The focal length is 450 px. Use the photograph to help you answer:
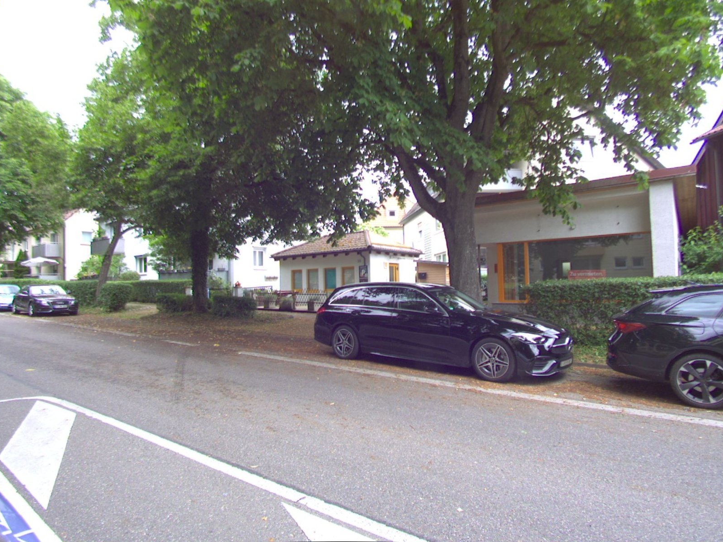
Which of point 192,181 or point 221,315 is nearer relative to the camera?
point 192,181

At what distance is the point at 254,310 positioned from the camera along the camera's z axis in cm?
1551

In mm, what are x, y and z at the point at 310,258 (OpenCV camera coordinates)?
(-2674, -646, 23276)

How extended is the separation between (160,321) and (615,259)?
17281 millimetres

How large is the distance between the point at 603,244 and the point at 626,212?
504 centimetres

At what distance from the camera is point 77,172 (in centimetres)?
1363

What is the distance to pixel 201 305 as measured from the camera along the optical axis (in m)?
16.5

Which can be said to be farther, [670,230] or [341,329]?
[670,230]

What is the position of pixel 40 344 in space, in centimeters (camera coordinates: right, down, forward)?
(-771, 172, 1055)

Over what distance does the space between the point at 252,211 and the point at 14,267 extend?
145 feet

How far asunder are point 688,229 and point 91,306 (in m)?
25.9

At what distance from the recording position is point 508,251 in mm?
15840

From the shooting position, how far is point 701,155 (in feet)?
52.7

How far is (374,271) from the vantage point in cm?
2130

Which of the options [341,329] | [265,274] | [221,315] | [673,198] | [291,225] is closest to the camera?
[341,329]

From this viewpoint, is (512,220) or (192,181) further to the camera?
(512,220)

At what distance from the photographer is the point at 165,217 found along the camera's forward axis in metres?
13.4

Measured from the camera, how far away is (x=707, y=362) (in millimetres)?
5418

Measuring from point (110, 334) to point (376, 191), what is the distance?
30.5 feet

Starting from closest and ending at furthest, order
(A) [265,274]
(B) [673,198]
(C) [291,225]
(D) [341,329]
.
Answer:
1. (D) [341,329]
2. (B) [673,198]
3. (C) [291,225]
4. (A) [265,274]

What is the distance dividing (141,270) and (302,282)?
17.4 meters

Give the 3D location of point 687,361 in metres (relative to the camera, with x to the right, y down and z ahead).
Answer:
(3.81, 1.03, 5.43)

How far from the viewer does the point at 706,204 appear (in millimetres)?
16220
